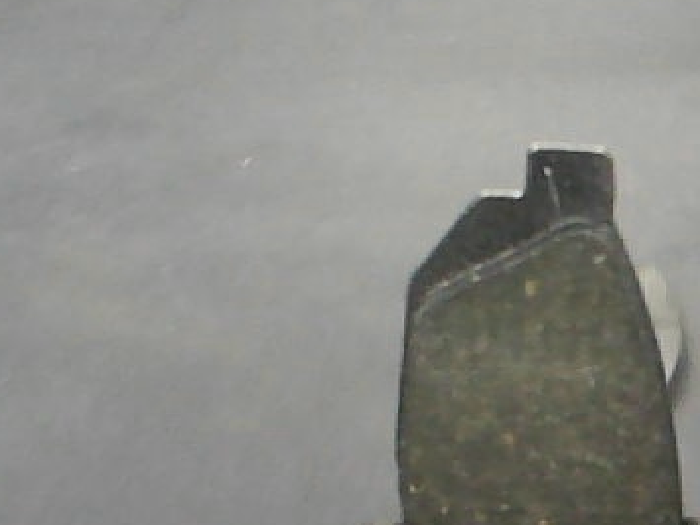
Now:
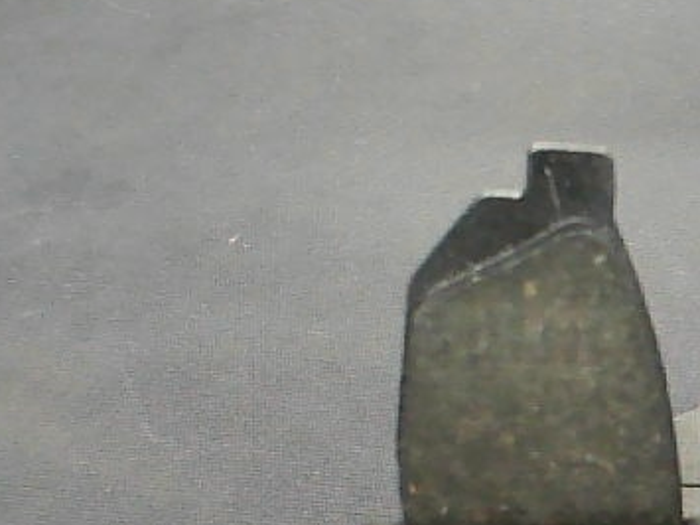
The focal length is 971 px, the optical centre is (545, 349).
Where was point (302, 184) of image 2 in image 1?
[303, 118]
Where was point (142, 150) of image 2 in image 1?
[160, 96]
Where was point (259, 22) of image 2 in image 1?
out of view
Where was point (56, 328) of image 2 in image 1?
[98, 232]
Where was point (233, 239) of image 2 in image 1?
[246, 162]
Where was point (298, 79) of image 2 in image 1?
[294, 37]
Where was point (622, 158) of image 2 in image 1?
[580, 92]
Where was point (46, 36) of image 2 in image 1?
[64, 8]
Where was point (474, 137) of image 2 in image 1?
[451, 79]
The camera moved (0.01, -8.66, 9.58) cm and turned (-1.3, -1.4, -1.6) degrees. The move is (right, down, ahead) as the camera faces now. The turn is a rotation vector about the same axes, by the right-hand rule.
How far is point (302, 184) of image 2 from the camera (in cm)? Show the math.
Match in image 1: (303, 118)
Lens distortion: small
Corrected for the turn = (303, 118) rotated by (1.3, 1.4, 1.6) degrees = (334, 90)
Shift in y = 90 - 184 = -94 px
Pixels from centre = 90 - 349 = -259 px
Depth = (focal length * move down - pixels from centre * move ahead) / shift = (971 * (-8.66) - (-259) * 9.58) / (-94) = (-8408.86 - (-2481.22)) / (-94) = -5927.64 / (-94) = 63.1 cm
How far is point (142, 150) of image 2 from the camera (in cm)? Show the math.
Match in image 1: (160, 96)
Lens distortion: small
Corrected for the turn = (160, 96) rotated by (1.3, 1.4, 1.6) degrees = (192, 64)
Shift in y = 64 - 150 = -86 px
Pixels from centre = 64 - 349 = -285 px
Depth = (focal length * move down - pixels from centre * move ahead) / shift = (971 * (-8.66) - (-285) * 9.58) / (-86) = (-8408.86 - (-2730.3)) / (-86) = -5678.56 / (-86) = 66.0 cm
